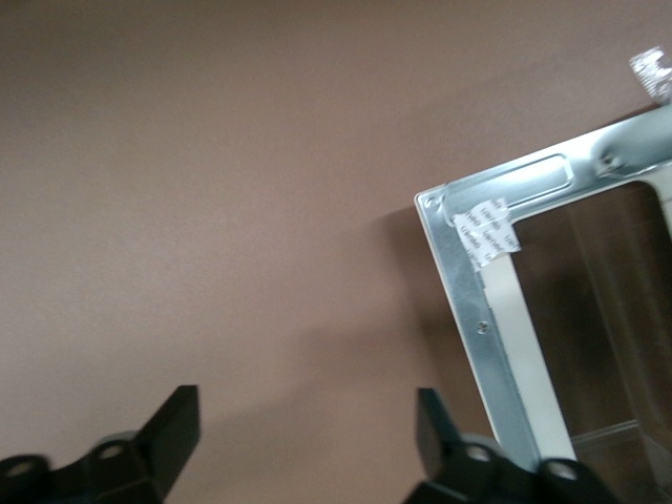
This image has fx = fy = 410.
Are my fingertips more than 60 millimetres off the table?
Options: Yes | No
Yes
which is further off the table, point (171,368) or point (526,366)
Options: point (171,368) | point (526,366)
point (526,366)
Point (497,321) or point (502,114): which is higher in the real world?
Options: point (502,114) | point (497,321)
point (497,321)
